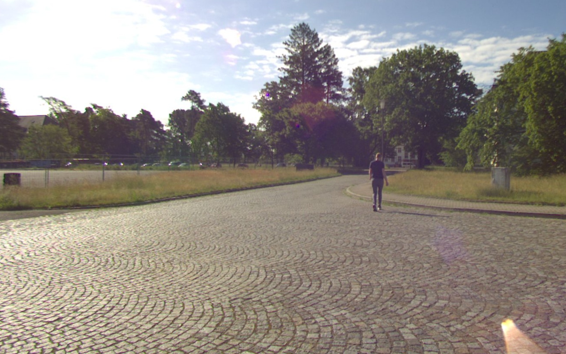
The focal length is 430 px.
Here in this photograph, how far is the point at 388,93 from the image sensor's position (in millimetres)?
55774

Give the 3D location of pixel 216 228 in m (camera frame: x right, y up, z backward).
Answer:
(-1.59, -1.20, -10.76)

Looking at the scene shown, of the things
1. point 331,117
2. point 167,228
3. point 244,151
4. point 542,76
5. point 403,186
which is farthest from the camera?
point 244,151

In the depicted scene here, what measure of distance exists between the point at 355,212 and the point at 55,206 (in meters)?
10.9

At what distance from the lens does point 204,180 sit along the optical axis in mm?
30524

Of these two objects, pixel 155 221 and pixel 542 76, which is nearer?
pixel 155 221

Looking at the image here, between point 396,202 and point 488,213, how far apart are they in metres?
4.46

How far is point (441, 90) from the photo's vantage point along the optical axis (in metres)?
59.1

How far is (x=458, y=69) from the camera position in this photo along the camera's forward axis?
58823 mm

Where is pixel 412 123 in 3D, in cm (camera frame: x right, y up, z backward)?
(1679, 673, -5422)

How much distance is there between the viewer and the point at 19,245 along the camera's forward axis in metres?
8.97

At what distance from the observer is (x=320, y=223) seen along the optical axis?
37.4 ft

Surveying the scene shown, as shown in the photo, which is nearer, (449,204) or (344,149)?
(449,204)

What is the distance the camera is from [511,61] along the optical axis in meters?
31.3

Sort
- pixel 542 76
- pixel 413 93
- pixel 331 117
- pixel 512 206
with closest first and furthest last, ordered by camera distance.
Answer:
pixel 512 206
pixel 542 76
pixel 413 93
pixel 331 117

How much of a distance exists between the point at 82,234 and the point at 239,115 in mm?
65383

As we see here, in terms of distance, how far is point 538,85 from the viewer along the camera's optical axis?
2617 cm

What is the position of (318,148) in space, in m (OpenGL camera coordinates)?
(5.62, 4.31, -66.72)

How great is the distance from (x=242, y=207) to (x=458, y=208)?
302 inches

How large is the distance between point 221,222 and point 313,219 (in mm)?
2519

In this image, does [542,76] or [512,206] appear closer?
[512,206]

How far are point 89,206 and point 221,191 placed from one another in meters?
8.89

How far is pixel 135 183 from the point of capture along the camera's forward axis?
2392 centimetres
